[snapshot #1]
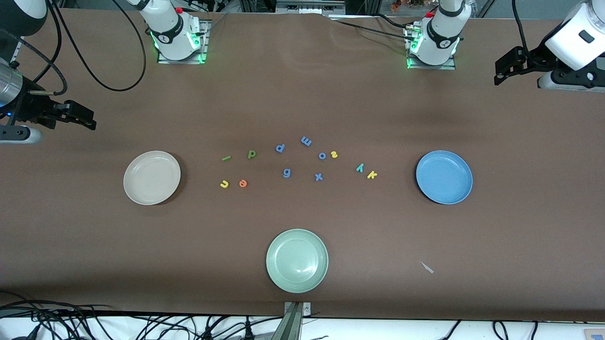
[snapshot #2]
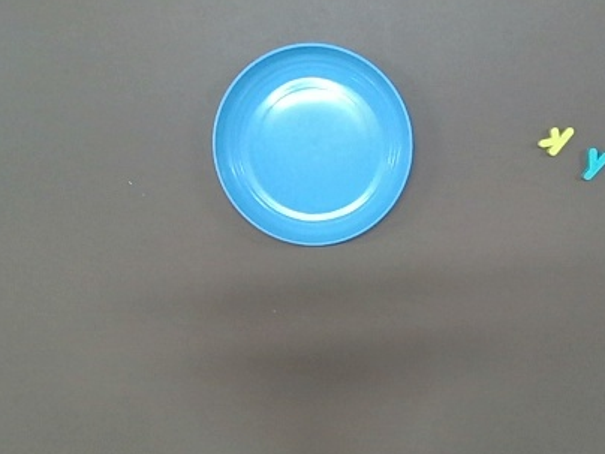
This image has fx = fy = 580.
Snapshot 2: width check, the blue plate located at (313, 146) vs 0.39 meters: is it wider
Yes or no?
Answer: no
